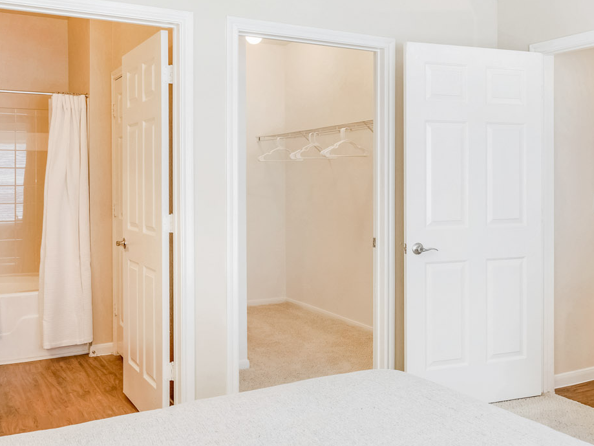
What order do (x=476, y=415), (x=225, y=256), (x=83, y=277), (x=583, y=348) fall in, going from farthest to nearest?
(x=83, y=277), (x=583, y=348), (x=225, y=256), (x=476, y=415)

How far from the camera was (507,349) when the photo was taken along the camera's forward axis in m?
3.70

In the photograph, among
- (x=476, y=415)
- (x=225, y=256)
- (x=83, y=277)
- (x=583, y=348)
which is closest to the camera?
(x=476, y=415)

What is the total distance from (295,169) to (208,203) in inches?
128

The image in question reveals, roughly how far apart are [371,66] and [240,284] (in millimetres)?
2263

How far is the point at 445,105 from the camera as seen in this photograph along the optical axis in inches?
138

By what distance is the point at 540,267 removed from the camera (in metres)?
3.74

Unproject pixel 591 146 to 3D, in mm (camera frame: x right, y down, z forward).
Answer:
(1815, -468, 3930)

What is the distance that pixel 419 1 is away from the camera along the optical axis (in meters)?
3.71

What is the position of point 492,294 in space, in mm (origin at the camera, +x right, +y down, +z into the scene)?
(1084, 396, 3652)

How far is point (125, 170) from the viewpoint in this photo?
4.00 meters

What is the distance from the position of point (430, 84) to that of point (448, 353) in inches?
56.8

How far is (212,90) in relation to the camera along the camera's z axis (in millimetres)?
3207

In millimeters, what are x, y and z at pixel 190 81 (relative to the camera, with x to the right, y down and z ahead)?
(-484, -658, 3158)

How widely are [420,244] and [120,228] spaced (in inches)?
78.4

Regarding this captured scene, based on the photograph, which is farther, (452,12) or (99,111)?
(99,111)

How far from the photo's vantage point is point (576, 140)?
3.87m

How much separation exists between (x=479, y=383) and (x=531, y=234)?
0.88 metres

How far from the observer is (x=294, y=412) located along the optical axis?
183 cm

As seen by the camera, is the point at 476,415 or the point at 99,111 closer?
the point at 476,415

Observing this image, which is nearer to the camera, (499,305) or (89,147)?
(499,305)

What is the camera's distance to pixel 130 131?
152 inches

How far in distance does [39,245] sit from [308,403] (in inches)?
176
